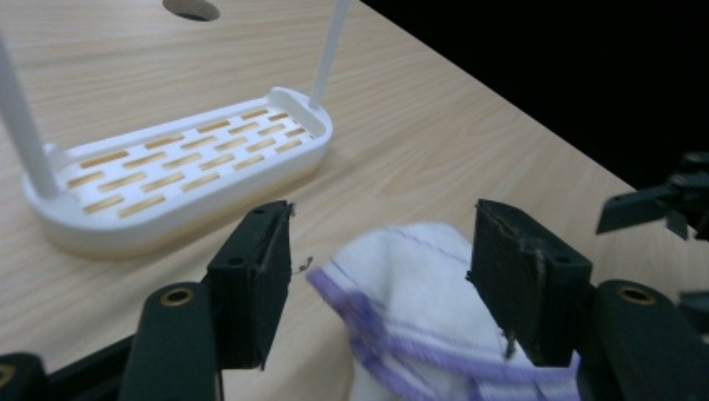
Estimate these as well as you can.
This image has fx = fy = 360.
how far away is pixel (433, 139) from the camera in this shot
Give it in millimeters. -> ~328 mm
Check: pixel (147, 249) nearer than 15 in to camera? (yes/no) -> yes
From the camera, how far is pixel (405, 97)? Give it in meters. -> ~0.361 m
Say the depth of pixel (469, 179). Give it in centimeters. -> ~30.4 cm
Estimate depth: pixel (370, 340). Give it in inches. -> ~5.8 in
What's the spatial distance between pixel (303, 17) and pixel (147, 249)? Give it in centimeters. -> ~33.2 cm
